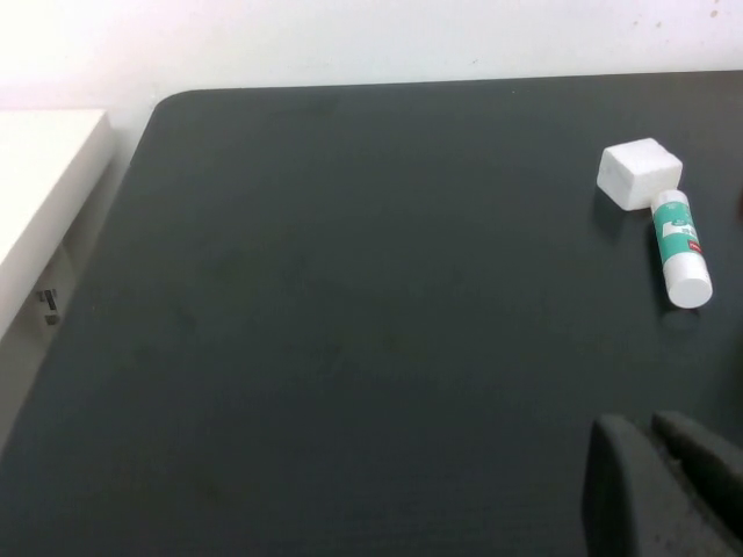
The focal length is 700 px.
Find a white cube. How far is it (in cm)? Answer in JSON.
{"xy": [637, 172], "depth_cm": 41.8}
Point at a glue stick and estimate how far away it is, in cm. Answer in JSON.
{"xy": [680, 247], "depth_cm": 37.4}
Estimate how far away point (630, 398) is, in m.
0.31
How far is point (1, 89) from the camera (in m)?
0.59
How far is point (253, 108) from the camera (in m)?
0.56
